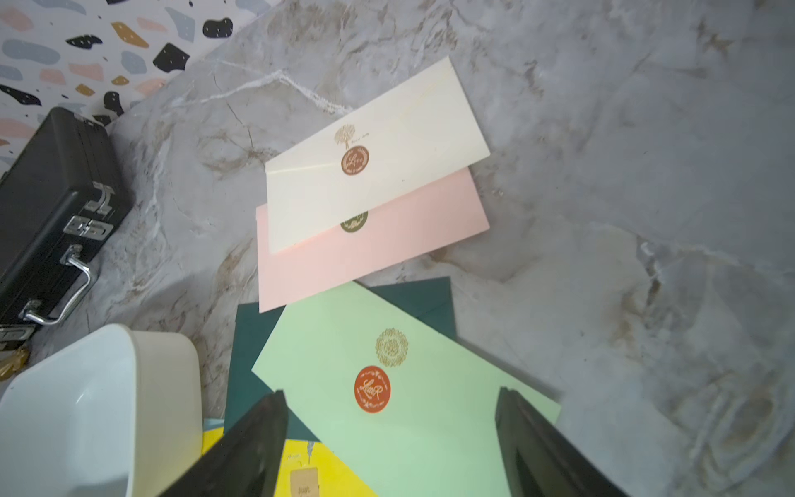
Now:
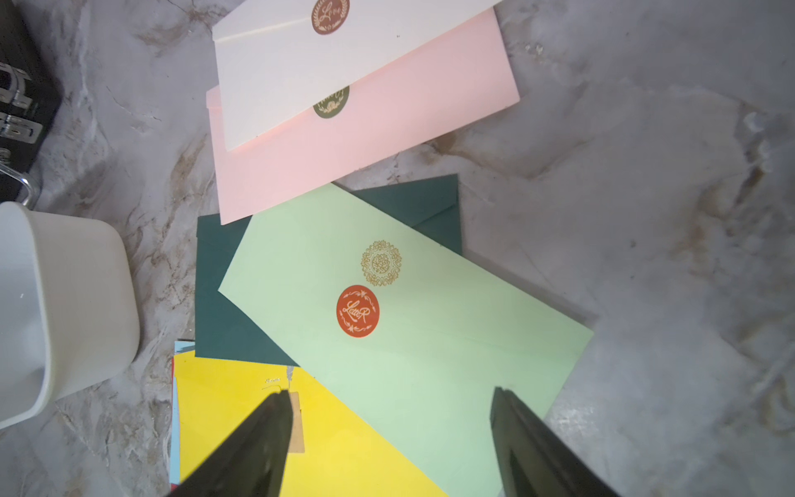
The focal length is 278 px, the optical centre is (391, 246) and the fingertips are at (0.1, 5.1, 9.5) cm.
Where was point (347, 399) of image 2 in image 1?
[362, 472]
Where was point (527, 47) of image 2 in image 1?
[492, 191]
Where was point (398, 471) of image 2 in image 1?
out of view
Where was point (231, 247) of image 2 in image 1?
[266, 332]
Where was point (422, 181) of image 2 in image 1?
[423, 281]
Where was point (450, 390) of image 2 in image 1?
[451, 461]
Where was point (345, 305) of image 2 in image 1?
[362, 383]
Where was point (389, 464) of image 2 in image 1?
out of view
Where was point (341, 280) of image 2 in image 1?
[359, 361]
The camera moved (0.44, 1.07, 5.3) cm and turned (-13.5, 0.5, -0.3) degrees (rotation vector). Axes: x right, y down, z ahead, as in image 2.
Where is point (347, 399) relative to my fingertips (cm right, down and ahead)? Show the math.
Same point in image 1: (362, 472)
Lens distortion: small, but non-square pixels can throw off triangulation
Depth ≈ 17.9 cm
Right of the camera ≈ -2.9 cm
Down from the camera ≈ 9.2 cm
Offset = (right, down, depth) - fingertips = (-2.9, 9.2, 17.9) - (0.1, 5.1, 9.5) = (-3.0, 4.1, 8.4) cm
Would the fingertips close on that exact spot? no
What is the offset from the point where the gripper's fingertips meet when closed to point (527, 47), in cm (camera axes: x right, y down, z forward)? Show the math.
Same point in image 1: (492, 191)
Lens distortion: small, but non-square pixels can throw off triangulation
Depth ≈ 14.9 cm
Right of the camera ≈ 7.3 cm
Down from the camera ≈ -10.0 cm
Offset = (right, down, depth) - fingertips = (7.3, -10.0, 14.9) - (0.1, 5.1, 9.5) = (7.2, -15.1, 5.4) cm
Would the fingertips close on that exact spot? no
